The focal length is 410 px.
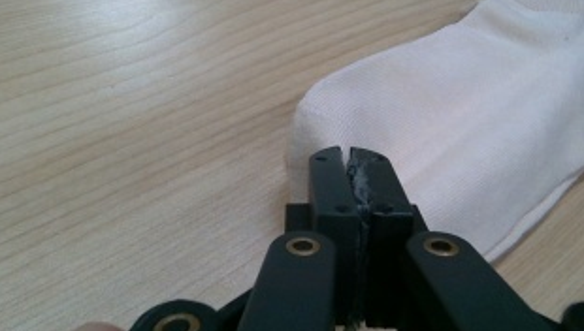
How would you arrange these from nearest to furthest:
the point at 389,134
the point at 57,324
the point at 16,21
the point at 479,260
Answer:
the point at 479,260, the point at 57,324, the point at 389,134, the point at 16,21

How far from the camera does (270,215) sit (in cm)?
13.1

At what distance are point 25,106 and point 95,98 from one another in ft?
0.072

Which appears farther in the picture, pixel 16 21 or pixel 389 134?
pixel 16 21

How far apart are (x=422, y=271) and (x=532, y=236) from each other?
0.094 m

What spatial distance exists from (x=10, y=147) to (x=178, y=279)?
71 mm

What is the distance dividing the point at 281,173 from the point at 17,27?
118 millimetres

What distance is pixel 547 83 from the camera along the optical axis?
0.518 ft

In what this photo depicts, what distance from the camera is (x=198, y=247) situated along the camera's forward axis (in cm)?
12.2

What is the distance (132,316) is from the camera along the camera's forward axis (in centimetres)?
11.0

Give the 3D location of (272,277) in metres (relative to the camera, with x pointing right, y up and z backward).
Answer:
(-0.003, -0.018, -0.065)

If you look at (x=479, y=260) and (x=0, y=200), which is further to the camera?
(x=0, y=200)

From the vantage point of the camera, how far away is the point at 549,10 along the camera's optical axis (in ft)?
0.604

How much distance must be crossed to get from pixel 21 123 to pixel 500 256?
0.531 feet

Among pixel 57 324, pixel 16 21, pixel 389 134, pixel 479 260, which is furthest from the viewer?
pixel 16 21

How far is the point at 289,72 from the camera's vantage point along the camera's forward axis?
0.168 metres

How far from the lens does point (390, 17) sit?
0.197 meters

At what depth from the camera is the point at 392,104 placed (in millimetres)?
132

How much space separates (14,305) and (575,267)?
0.171 meters

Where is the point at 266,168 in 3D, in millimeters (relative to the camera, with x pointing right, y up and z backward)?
(-9, -1, -141)

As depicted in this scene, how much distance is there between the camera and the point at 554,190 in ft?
0.483

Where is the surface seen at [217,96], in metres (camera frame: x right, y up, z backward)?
(-0.028, 0.026, -0.156)

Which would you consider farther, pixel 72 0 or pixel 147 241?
pixel 72 0
